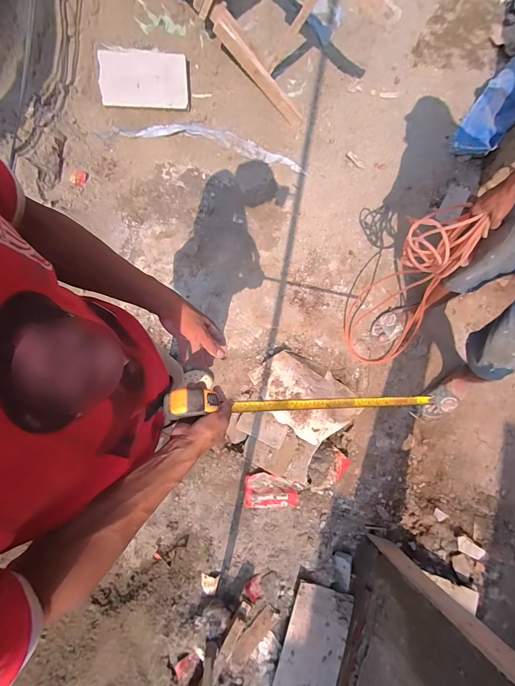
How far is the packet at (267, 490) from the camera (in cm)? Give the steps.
Edges: (243, 491), (297, 491)
Physical size ≈ 22.6 cm
Apparent size = 297 - 243 = 54 px
Focal length ≈ 320 px
Distance from the camera = focal length × physical size / apparent size = 320 × 22.6 / 54 = 133.9 cm
